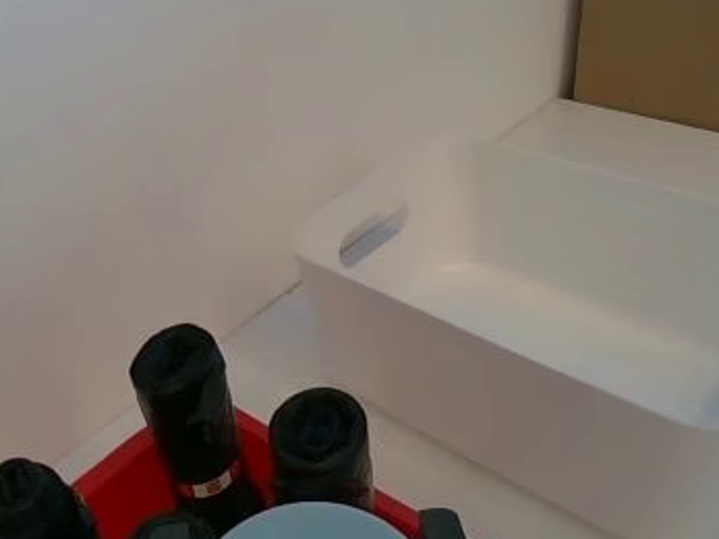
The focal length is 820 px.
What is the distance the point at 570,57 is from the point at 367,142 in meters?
0.339

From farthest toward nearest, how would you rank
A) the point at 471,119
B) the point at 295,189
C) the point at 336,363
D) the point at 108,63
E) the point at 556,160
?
the point at 471,119, the point at 295,189, the point at 556,160, the point at 336,363, the point at 108,63

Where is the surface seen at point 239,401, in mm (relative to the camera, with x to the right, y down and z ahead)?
(-86, 93, 573)

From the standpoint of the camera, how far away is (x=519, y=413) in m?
0.456

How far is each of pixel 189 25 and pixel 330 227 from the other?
162 millimetres

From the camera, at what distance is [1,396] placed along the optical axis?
1.578 feet

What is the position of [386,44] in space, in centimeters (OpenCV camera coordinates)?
(2.0, -17.9, 66.1)

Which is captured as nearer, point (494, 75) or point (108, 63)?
point (108, 63)

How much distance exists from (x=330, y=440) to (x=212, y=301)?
0.293 m

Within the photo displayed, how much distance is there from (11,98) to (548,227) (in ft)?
1.262

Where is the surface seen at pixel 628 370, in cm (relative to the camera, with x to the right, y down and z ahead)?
(18.2, 6.9, 57.8)

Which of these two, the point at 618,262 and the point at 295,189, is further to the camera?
the point at 295,189

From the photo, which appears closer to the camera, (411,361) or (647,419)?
(647,419)

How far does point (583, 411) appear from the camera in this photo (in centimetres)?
42.2

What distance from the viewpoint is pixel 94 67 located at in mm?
457

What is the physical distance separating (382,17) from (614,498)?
39.3 centimetres

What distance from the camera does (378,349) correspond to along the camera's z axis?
1.683ft

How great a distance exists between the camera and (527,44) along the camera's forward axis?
0.834 meters

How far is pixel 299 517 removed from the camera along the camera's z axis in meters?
0.168

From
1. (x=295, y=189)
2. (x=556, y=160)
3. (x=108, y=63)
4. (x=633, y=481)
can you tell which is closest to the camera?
(x=633, y=481)

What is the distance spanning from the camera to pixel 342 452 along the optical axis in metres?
0.324

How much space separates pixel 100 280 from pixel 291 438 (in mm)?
239

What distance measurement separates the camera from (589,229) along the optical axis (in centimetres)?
60.0
